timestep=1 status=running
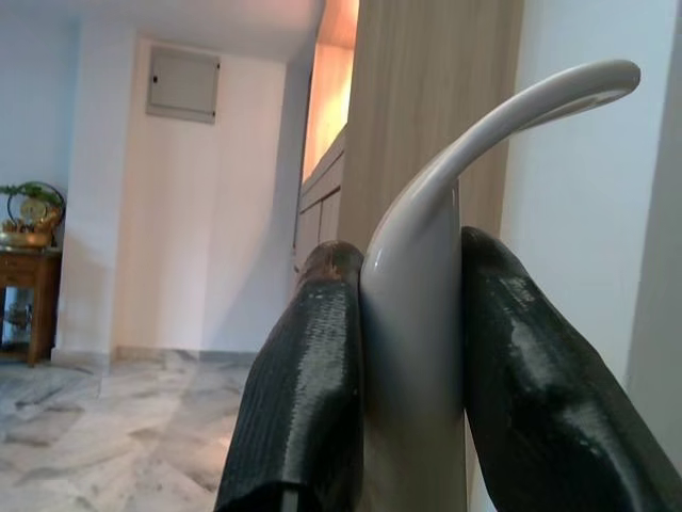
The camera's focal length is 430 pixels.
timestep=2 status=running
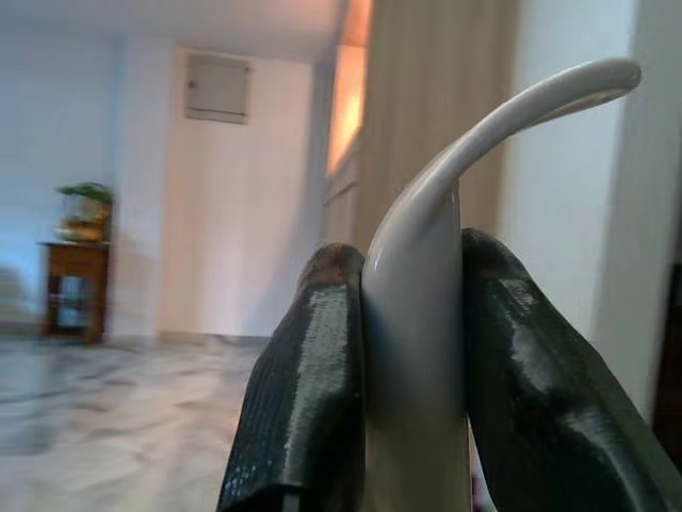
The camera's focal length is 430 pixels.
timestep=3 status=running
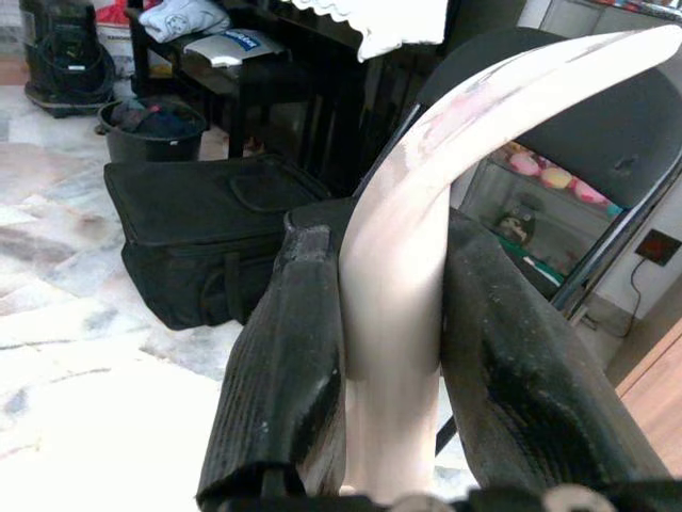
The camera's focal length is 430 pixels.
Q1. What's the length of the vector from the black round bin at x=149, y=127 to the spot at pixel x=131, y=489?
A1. 86.4 cm

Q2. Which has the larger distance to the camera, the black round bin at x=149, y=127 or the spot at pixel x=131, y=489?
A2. the black round bin at x=149, y=127

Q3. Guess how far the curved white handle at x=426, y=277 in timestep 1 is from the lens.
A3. 7.5 cm

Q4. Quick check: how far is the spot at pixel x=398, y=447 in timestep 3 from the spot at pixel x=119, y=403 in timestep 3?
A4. 87.9 cm

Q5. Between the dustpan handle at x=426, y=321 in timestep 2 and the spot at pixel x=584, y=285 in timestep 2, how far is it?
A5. 99.4 cm

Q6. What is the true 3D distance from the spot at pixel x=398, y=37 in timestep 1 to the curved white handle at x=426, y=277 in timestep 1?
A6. 112.4 cm

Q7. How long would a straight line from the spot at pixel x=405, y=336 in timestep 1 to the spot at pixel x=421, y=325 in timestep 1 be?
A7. 0.3 cm

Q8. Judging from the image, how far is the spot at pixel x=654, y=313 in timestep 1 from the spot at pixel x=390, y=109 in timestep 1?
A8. 70.2 cm

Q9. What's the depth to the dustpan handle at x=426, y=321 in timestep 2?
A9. 7.5 cm

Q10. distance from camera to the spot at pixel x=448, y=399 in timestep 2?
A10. 7.6 cm

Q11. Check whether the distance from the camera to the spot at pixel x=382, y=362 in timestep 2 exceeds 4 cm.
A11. yes

